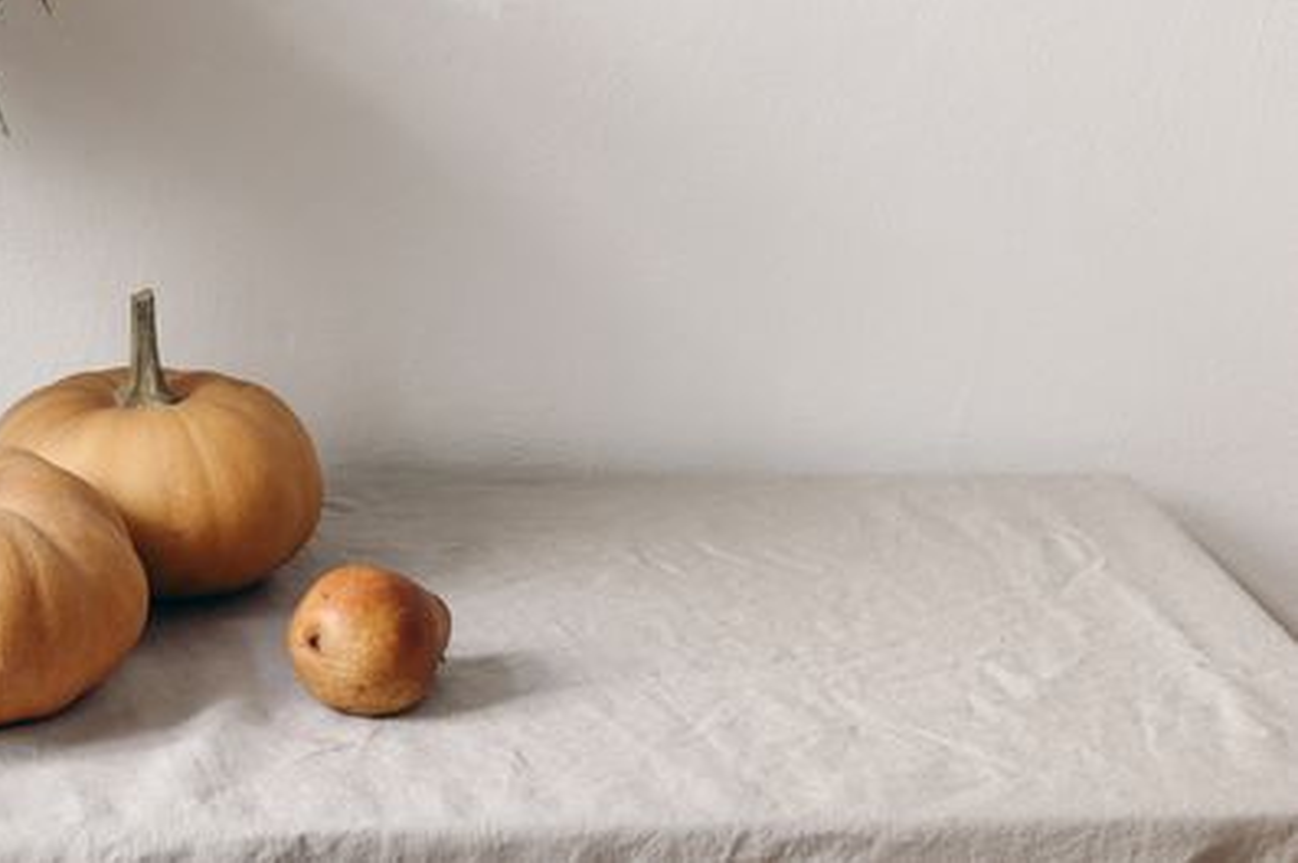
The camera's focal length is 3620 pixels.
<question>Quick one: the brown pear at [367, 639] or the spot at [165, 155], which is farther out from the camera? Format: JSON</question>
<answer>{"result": "spot at [165, 155]"}</answer>
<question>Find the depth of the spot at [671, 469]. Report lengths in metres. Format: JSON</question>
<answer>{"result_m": 2.02}</answer>
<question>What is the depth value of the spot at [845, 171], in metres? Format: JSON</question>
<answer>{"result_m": 1.99}</answer>
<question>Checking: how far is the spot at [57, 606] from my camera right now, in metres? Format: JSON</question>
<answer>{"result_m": 1.61}</answer>
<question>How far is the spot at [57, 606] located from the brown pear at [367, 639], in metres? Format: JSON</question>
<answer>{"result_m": 0.14}</answer>
